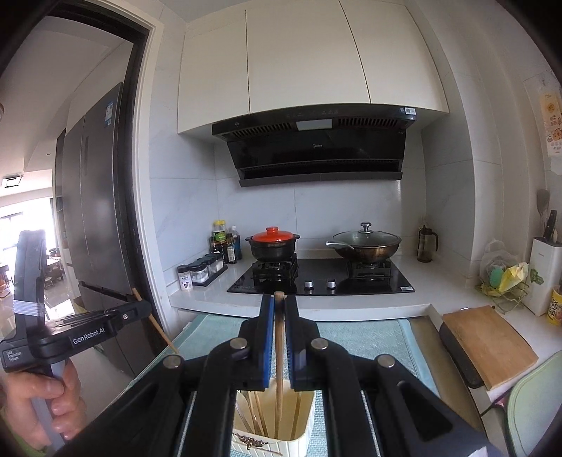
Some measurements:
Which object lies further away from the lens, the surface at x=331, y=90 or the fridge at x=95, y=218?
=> The fridge at x=95, y=218
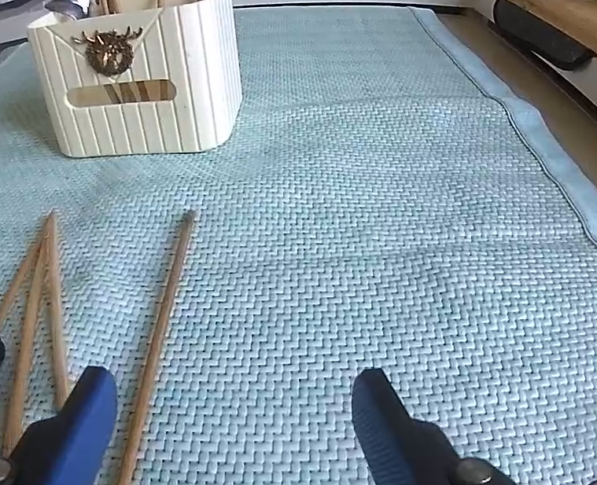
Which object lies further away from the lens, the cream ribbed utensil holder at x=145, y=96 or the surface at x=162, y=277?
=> The cream ribbed utensil holder at x=145, y=96
